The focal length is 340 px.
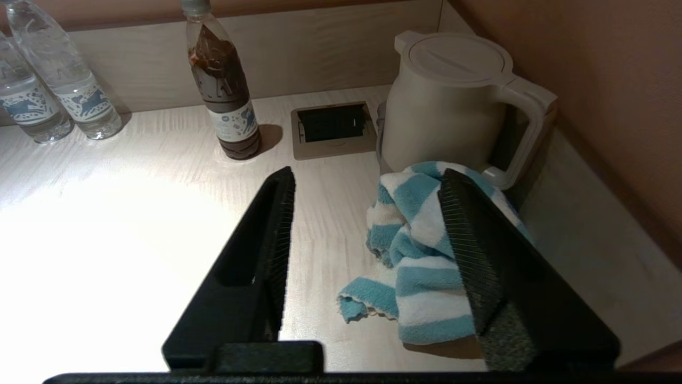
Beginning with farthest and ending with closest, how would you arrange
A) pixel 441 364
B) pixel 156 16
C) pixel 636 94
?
pixel 156 16
pixel 441 364
pixel 636 94

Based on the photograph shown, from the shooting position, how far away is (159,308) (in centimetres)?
39.1

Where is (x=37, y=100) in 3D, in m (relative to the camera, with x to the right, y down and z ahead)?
(-0.481, -0.148, 0.542)

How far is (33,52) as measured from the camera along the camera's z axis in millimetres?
474

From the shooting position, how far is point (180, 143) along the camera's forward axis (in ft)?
1.885

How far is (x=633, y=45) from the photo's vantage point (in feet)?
0.876

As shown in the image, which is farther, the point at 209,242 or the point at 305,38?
the point at 305,38

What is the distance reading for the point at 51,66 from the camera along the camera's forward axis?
1.603 feet

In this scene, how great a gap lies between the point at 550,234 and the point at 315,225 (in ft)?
0.902

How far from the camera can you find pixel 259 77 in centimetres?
61.8

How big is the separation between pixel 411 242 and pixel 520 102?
6.66 inches

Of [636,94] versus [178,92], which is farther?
[178,92]

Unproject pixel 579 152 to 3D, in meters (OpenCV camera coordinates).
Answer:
(0.220, -0.038, 0.311)

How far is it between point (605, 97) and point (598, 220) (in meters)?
0.107

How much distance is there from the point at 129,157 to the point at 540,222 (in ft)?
1.967

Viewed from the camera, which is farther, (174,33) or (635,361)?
(174,33)

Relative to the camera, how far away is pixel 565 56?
0.333 m

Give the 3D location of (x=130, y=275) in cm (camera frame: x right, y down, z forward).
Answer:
(-25.7, 10.0, 41.8)

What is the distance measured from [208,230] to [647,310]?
0.461m

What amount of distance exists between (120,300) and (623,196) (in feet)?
1.702

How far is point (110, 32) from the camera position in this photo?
52.8cm

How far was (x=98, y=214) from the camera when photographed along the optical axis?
1.581 ft

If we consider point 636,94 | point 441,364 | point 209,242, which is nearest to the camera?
point 636,94
